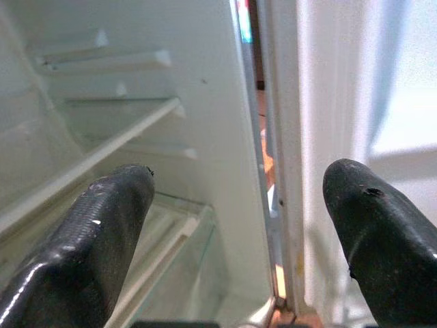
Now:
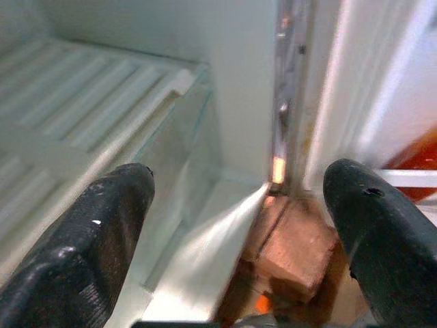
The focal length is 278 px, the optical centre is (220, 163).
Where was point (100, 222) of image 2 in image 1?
on the gripper
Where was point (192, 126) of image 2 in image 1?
[200, 254]
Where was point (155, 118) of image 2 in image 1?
[168, 256]
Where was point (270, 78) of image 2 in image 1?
[258, 219]
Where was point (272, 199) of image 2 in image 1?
[278, 314]
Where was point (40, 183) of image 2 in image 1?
hidden
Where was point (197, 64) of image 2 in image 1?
[203, 207]
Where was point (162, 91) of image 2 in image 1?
[174, 235]
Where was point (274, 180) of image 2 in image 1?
[278, 294]
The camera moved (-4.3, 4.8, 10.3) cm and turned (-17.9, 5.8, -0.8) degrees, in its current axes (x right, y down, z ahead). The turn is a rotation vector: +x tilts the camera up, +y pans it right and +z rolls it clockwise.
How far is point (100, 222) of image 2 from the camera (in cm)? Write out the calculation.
In image 1: it moves with the camera, so can't triangulate
Estimated depth ≈ 6.3 cm
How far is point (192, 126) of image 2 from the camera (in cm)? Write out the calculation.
In image 1: (200, 254)
Lens distortion: small
With the camera's turn undone = (200, 254) rotated by (17.9, -5.8, 0.8) degrees = (172, 164)
Disparity in y = 164 - 126 = 38 px
Pixels from centre = 164 - 163 = 1 px
Depth = (focal length · move down - pixels from centre · move ahead) / disparity = (278 · 4.8 - 1 · 10.3) / 38 = (1334.4 - 10.3) / 38 = 1324.1 / 38 = 34.8 cm
